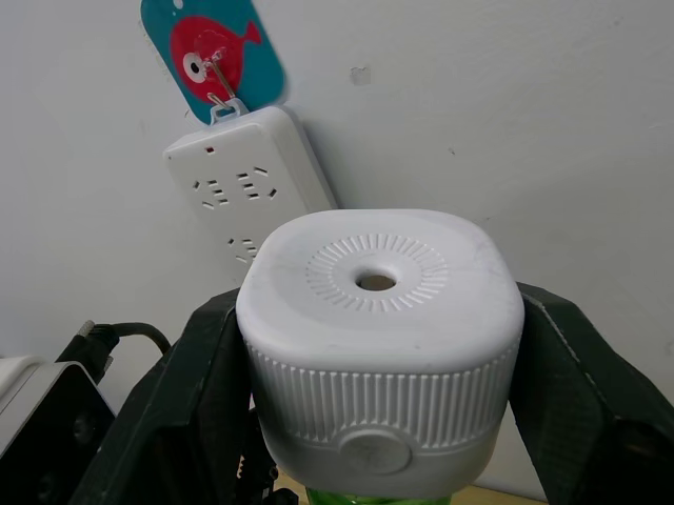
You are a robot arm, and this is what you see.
<question>Estimate the camera's range to the white heater at (379, 337). Use cm.</question>
<answer>6.8</answer>
<question>closest to cam between point (271, 99) and point (125, 161)?</question>
<answer>point (271, 99)</answer>
<question>Say how far the white heater at (379, 337) is from point (623, 182). Use cm.</question>
<answer>16.8</answer>
